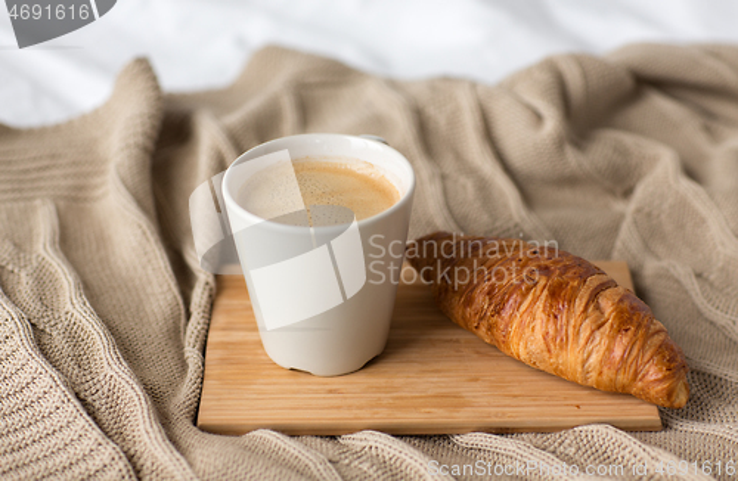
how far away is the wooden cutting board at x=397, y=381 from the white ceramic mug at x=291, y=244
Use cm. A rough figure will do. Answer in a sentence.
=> The white ceramic mug at x=291, y=244 and the wooden cutting board at x=397, y=381 sit about 9 cm from each other.
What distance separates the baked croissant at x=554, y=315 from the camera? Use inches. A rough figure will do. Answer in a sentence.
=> The baked croissant at x=554, y=315 appears at a camera distance of 19 in.
